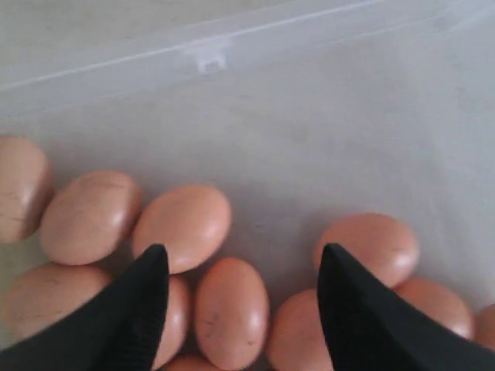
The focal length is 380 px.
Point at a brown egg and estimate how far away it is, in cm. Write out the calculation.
Position in the image: (188, 219)
Endpoints: (146, 208), (220, 243)
Size in the image = √((220 − 146)² + (243 − 208)²) = 82 px
Physical size ≈ 4.5 cm
Distance = focal length × physical size ÷ size in the image = 380 × 4.5 ÷ 82 = 20.9 cm
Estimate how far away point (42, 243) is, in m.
0.194
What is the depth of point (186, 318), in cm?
20.0
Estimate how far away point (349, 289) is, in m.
0.090
